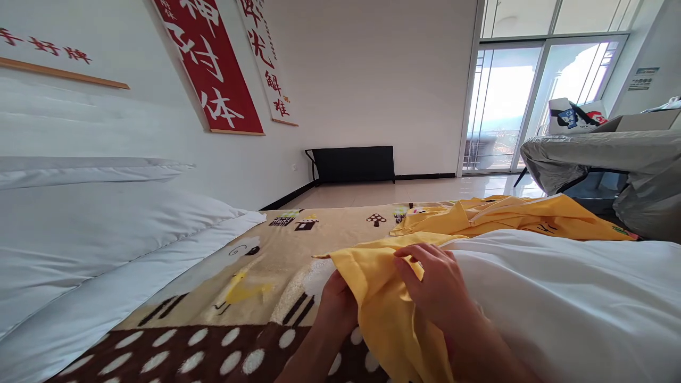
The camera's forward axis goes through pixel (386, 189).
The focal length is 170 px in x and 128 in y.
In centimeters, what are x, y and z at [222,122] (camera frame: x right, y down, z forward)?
(-111.4, -60.4, 115.8)

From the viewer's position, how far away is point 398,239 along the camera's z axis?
1.466 ft

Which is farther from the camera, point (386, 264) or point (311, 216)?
point (311, 216)

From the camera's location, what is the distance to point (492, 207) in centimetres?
60.4

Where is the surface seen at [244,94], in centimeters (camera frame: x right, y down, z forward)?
(-108.3, -96.4, 130.5)

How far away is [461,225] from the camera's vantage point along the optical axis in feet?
1.854

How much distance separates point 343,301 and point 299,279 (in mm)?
285

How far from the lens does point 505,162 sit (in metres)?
5.043

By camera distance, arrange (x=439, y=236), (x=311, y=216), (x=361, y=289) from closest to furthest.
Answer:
(x=361, y=289)
(x=439, y=236)
(x=311, y=216)

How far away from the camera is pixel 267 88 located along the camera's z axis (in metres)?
1.554

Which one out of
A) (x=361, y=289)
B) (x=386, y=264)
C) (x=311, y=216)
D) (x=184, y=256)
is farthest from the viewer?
(x=311, y=216)

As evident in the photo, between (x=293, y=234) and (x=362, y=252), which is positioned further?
(x=293, y=234)

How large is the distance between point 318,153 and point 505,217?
232.5 centimetres

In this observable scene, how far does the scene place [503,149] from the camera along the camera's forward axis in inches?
177.66

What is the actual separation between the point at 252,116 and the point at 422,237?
1.807 metres

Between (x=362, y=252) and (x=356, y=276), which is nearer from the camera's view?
(x=356, y=276)

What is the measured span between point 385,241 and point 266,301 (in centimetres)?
30.8

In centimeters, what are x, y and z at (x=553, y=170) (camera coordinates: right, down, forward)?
(141.3, -22.1, 144.6)

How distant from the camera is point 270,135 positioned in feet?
5.219

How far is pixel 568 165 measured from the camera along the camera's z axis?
134.3 centimetres

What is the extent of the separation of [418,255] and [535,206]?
605 millimetres

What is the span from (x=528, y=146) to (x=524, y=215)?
1.183m

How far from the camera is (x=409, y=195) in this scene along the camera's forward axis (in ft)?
6.562
